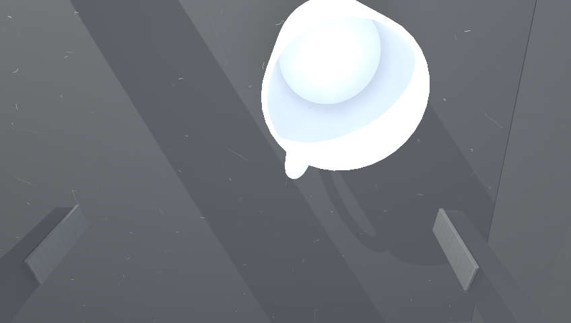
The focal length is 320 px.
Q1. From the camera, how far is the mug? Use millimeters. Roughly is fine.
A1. 281mm.

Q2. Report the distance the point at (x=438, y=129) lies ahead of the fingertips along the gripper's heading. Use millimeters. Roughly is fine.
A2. 205mm.

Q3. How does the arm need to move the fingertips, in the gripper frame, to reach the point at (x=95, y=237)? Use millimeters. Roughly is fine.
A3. Left 234mm, down 225mm, forward 212mm.

